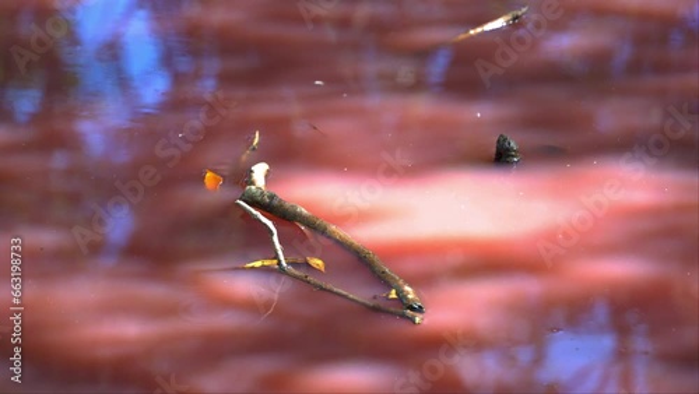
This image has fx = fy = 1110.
Input: What's the range from the camera to the floating twig near (318,282) in centimeters? Just the number.
Output: 92.9
Input: For a two-finger grasp, how wide is the floating twig near (318,282) in centimeters? Just the number.
Output: 0.7
Input: Along the viewing direction, how far away is the small stick near (336,235) in centimeters? Just the number.
Output: 95.8
